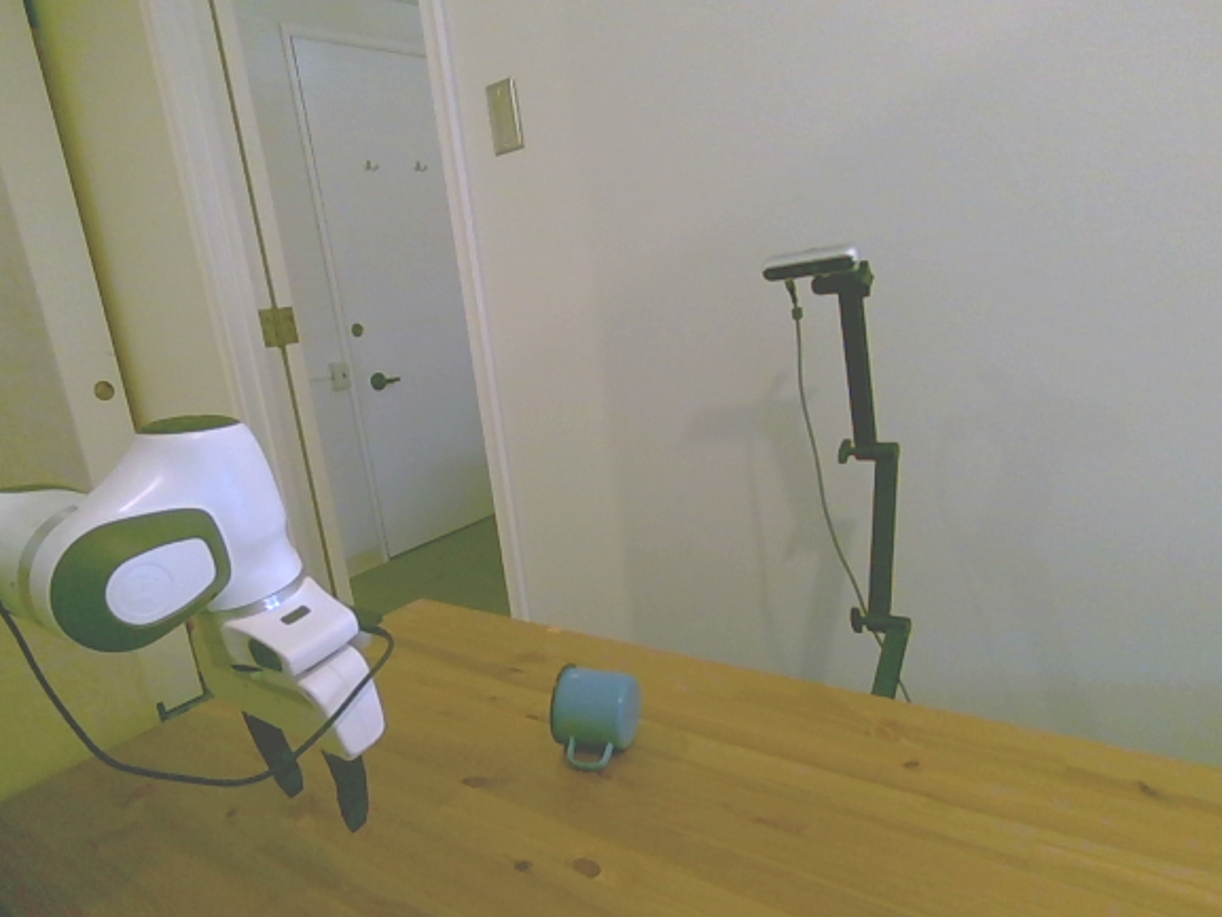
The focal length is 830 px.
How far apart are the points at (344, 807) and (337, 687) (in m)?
0.135
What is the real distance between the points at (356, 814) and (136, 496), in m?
0.314
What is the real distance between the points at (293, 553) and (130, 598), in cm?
13.4
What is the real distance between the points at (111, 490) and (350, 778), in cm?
28.6
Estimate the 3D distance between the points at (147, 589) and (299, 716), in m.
0.169
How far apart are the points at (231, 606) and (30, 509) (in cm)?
14.7
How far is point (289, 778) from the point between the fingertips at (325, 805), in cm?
4.3
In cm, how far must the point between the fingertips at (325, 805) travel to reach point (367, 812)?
5.0
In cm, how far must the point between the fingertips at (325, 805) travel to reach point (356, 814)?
5.2
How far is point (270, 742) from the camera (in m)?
0.713
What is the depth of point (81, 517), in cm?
52.4
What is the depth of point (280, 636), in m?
0.589
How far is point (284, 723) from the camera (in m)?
0.655
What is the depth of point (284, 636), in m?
0.589
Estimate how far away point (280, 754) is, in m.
0.723
